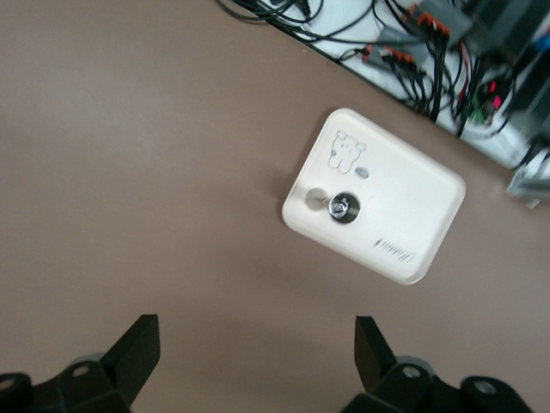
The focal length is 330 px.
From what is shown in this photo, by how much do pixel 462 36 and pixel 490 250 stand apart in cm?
40.8

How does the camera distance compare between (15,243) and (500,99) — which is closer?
(15,243)

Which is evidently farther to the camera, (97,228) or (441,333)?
(441,333)

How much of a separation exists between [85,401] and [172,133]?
469 mm

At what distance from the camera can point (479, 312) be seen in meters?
0.68

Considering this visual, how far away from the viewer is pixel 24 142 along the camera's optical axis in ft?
1.54

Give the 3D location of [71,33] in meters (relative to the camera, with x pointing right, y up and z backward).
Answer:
(-0.289, 0.248, -0.463)

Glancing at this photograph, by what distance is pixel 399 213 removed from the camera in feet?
2.00

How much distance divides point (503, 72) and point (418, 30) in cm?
18.1

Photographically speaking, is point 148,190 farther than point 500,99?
No

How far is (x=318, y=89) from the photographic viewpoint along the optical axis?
54.9 cm

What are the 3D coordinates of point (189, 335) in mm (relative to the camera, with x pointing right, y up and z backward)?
(-149, -211, -560)

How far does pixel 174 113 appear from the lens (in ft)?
1.66

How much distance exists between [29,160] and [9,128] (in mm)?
49

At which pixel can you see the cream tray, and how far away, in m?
(412, 224), 0.618 m

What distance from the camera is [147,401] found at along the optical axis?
560mm

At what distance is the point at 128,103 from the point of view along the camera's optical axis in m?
0.49

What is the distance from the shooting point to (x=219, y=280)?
1.830 feet
